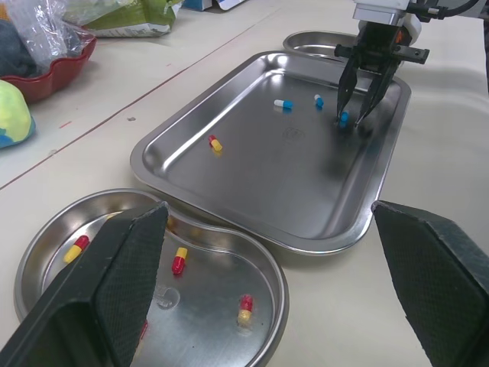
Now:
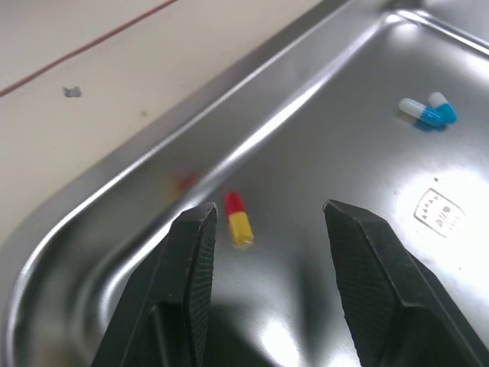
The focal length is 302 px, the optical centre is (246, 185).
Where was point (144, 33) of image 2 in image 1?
[155, 94]
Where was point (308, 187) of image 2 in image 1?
[239, 133]
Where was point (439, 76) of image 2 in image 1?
[292, 92]
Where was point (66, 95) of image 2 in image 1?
[129, 120]
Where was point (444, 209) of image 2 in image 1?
[295, 132]
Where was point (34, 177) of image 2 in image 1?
[127, 144]
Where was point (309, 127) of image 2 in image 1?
[236, 115]
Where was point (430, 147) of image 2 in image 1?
[288, 114]
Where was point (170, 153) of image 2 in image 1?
[183, 124]
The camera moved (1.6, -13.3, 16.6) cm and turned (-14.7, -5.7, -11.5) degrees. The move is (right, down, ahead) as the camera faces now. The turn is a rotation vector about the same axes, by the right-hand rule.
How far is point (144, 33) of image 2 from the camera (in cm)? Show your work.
Match in image 1: (155, 94)
Lens distortion: small
Without the rotation = (155, 94) rotated by (14.7, 5.7, 11.5) degrees = (208, -12)
Shift in x = 208 - 144 = 64 px
Pixels from centre = 208 - 246 = -38 px
Depth = (focal length * move right - pixels from centre * move ahead) / shift = (302 * 1.6 - (-38) * 16.6) / 64 = (483.2 - (-630.8)) / 64 = 1114 / 64 = 17.4 cm
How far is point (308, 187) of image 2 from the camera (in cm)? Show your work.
Match in image 1: (239, 133)
Lens distortion: small
Without the rotation = (239, 133) rotated by (14.7, 5.7, 11.5) degrees = (289, 50)
Shift in y = 50 - 187 = -137 px
Pixels from centre = 50 - 185 = -135 px
Depth = (focal length * move down - pixels from centre * move ahead) / shift = (302 * (-13.3) - (-135) * 16.6) / (-137) = (-4016.6 - (-2241)) / (-137) = -1775.6 / (-137) = 13.0 cm
